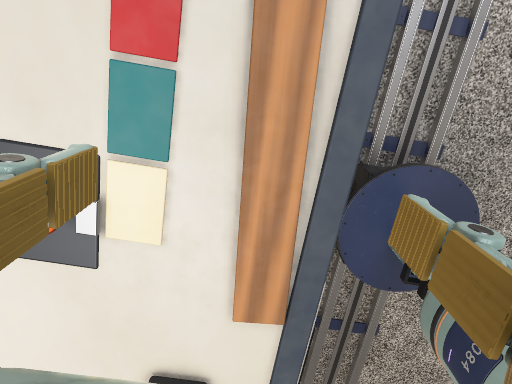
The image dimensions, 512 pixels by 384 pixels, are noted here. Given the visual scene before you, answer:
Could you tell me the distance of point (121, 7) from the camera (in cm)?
43.1

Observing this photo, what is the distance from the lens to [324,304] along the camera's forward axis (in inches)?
62.27

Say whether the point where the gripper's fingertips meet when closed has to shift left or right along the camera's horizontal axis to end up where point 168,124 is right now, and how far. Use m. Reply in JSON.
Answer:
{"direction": "left", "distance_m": 0.121}

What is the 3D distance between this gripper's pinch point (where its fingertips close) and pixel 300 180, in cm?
30.1

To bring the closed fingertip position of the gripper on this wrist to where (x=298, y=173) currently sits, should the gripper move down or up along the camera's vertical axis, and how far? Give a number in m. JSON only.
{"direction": "up", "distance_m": 0.029}

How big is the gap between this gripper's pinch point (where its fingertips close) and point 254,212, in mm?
311

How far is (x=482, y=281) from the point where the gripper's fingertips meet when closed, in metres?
0.119

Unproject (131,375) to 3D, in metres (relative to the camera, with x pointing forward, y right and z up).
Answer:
(0.641, -0.236, -0.347)

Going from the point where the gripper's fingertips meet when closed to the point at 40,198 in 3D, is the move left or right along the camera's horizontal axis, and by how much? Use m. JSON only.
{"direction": "left", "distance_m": 0.087}

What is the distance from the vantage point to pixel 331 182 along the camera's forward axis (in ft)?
1.648

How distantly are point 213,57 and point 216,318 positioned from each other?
428mm

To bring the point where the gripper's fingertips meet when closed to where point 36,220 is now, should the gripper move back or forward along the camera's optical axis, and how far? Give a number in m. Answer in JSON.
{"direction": "back", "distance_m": 0.058}

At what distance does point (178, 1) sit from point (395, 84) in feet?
3.357

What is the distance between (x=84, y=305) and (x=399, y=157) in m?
1.194

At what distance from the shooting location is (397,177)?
1.125 m

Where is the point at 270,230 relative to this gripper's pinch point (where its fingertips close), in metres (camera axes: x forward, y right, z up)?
(0.320, 0.026, -0.057)

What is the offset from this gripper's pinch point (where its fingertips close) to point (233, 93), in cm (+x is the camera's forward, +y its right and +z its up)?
(27.0, -2.8, 13.9)

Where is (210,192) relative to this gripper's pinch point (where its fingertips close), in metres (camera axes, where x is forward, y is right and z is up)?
(0.319, -0.066, 0.002)

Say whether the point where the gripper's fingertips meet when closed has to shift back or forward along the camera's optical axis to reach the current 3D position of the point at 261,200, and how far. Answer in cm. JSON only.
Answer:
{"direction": "forward", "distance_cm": 30.4}

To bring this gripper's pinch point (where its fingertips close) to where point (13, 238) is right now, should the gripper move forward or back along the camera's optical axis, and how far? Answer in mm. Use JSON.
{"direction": "back", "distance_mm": 71}
